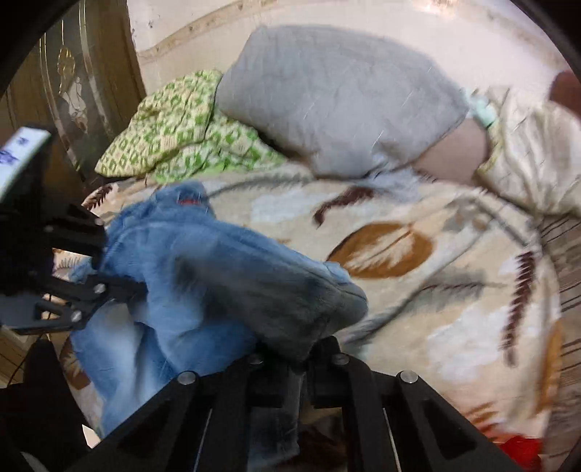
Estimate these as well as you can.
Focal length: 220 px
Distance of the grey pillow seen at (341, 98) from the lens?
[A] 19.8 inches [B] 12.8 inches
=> B
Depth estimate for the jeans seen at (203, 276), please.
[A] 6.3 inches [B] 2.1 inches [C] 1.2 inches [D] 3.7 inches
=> D
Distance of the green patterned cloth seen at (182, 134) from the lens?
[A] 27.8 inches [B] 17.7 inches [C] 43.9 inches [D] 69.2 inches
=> B
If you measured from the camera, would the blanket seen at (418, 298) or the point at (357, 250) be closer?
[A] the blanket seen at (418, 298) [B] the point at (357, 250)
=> A
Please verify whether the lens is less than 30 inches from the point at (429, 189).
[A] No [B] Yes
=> B
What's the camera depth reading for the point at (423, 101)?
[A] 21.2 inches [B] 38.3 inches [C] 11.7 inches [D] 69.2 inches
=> C
